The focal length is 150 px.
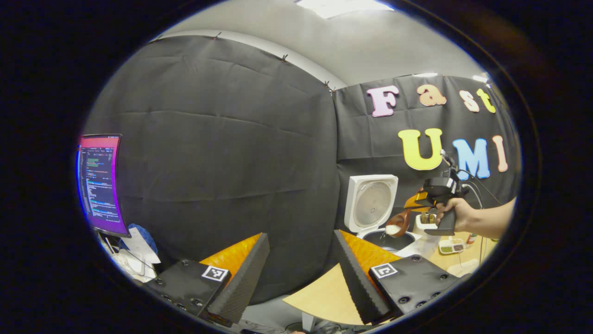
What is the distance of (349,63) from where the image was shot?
6.714ft

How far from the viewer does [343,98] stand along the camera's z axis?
1298 millimetres

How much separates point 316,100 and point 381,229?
119.3cm

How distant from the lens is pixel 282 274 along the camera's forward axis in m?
0.801

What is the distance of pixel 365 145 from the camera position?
1093 millimetres

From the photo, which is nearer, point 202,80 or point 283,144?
point 202,80

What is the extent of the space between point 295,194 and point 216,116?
686 mm

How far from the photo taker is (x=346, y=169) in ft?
3.888

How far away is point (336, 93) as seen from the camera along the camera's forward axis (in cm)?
137.0

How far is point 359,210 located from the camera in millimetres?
538

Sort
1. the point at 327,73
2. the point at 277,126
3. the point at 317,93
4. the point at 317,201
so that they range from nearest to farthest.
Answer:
the point at 277,126 < the point at 317,201 < the point at 317,93 < the point at 327,73

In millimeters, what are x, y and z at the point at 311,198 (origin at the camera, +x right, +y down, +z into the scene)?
(94, 241, 1021)

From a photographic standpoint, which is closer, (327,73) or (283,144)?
(283,144)

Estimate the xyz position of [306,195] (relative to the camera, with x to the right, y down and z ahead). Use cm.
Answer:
(6.3, 20.9, 99.7)

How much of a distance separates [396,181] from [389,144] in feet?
1.768

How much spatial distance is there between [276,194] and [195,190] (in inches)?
17.69

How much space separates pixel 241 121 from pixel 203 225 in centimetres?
59.0

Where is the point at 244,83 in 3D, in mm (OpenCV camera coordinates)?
(-298, -540, 668)

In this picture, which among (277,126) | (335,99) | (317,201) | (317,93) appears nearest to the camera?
(277,126)

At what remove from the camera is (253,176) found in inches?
28.52

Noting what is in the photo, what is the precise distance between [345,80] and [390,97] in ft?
7.759

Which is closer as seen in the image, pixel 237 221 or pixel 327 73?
pixel 237 221

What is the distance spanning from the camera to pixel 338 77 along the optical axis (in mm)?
2603
